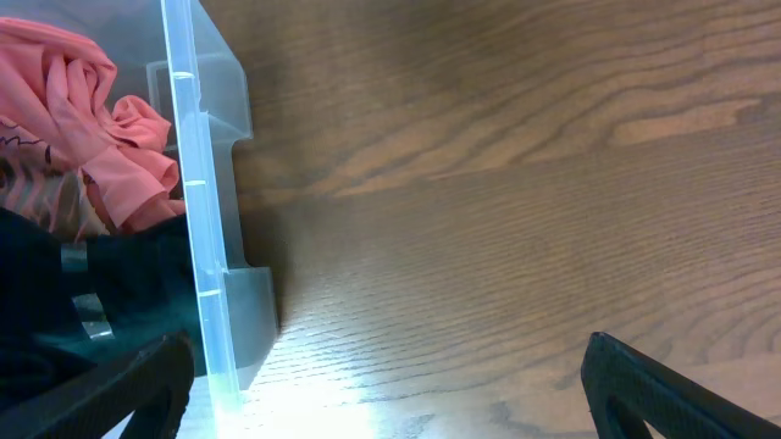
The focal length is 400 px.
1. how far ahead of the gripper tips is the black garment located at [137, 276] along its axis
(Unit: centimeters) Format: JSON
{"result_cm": 12.5}
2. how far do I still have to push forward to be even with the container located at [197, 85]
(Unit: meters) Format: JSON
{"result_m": 0.128}
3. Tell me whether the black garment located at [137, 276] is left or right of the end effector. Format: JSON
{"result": "left"}
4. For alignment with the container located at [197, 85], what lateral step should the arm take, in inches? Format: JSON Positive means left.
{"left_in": 3.7}
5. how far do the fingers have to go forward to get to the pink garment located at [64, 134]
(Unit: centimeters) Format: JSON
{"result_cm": 17.4}
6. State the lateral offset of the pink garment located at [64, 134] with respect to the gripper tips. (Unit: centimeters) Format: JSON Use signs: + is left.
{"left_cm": 20.5}
